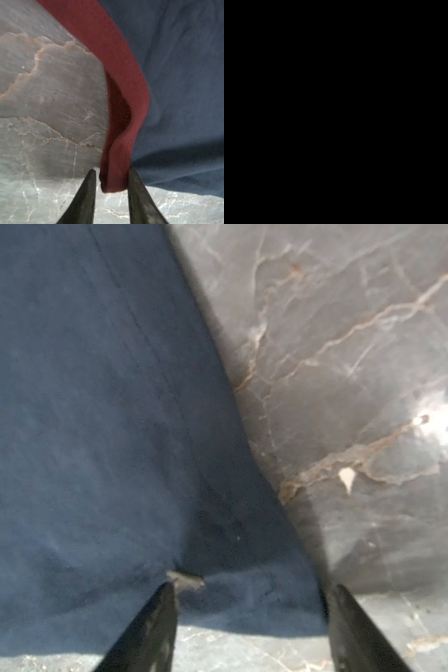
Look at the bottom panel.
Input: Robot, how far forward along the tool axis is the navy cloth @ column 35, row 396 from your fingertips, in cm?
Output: 2.2 cm forward.
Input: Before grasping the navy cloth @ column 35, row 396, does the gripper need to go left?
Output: Yes.
